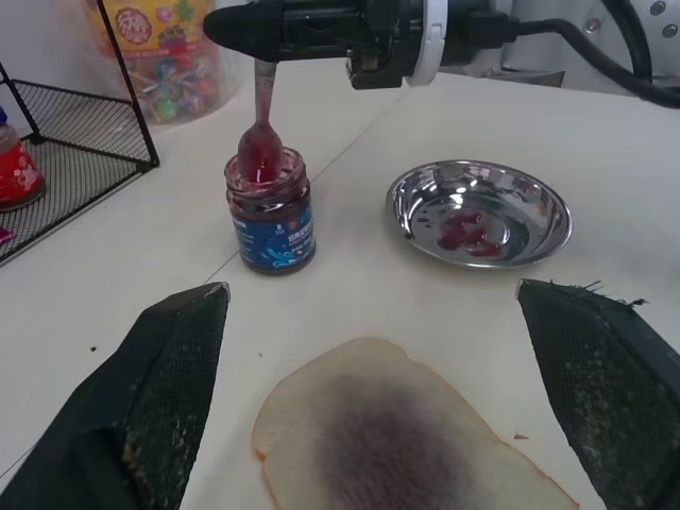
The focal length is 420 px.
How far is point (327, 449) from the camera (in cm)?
20.2
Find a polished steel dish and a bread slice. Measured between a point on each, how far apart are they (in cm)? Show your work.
Polished steel dish: pixel (469, 213), depth ~ 35.3 cm
Bread slice: pixel (362, 430), depth ~ 20.8 cm
Offset across the image ~ 15.7 cm
Depth offset = 35.3 - 20.8 = 14.5 cm
Straight-line distance = sqrt(offset across the image**2 + depth offset**2) = sqrt(15.7**2 + 14.5**2) = 21.4 cm
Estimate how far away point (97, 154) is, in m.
0.467
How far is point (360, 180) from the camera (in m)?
0.407
